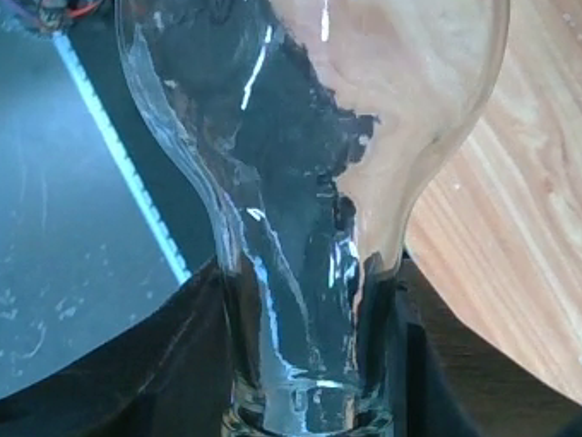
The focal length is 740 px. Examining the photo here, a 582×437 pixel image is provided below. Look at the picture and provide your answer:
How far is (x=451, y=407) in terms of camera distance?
74 millimetres

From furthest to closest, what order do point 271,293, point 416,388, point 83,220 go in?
1. point 83,220
2. point 271,293
3. point 416,388

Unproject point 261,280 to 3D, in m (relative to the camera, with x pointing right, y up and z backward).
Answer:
(-0.005, -0.010, -0.123)

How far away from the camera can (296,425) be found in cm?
12.4

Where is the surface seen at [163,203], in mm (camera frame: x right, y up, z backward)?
(-72, 9, -429)

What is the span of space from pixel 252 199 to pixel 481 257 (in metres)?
0.230

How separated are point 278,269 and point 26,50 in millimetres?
406

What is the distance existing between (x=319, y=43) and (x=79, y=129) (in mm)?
374

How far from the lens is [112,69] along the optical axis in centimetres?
43.5

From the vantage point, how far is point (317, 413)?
12.4 centimetres

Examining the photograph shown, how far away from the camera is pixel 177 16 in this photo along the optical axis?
115 mm

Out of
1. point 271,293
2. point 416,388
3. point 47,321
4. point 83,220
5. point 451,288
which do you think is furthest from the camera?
point 47,321

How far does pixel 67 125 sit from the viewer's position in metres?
0.466

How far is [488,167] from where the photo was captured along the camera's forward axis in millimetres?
320

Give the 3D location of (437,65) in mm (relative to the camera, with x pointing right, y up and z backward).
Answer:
(24, 24, -115)

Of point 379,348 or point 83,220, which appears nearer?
point 379,348

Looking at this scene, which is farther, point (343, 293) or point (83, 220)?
point (83, 220)

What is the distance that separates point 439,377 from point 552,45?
0.246m

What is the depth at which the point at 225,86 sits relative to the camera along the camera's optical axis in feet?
0.378

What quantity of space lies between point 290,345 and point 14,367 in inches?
18.36

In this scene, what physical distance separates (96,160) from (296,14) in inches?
14.36

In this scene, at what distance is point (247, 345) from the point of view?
0.126 meters

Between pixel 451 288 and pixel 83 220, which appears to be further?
pixel 83 220
